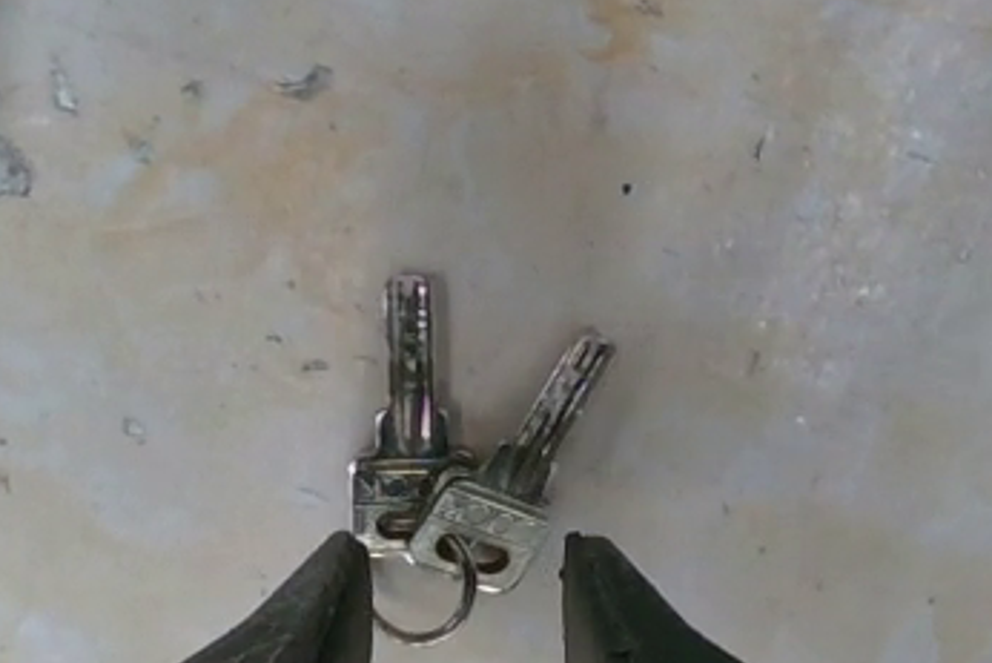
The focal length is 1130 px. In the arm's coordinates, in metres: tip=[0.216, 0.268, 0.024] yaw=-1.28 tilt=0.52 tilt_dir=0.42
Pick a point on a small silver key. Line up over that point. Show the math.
Small silver key: pixel (491, 506)
Where the gripper would land: (478, 528)
Gap right in the image ≈ 0.001 m
Gap up in the image ≈ 0.003 m
Image right, in the arm's axes = (cos(yaw), sin(yaw)) = (cos(-1.28), sin(-1.28)) = (0.287, -0.958)
Image up, in the arm's axes = (-sin(yaw), cos(yaw)) = (0.958, 0.287)
Move = gap right * image right + gap up * image up = 0.001 * (0.287, -0.958) + 0.003 * (0.958, 0.287) = (0.003, 0.000) m
Target = tip + move = (0.216, 0.268) + (0.003, 0.000) = (0.219, 0.268) m
Length of the move = sqrt(0.003^2 + 0.000^2) = 0.003 m
Lined up before the move (within 0.02 m)? 0.003 < 0.02, so yes
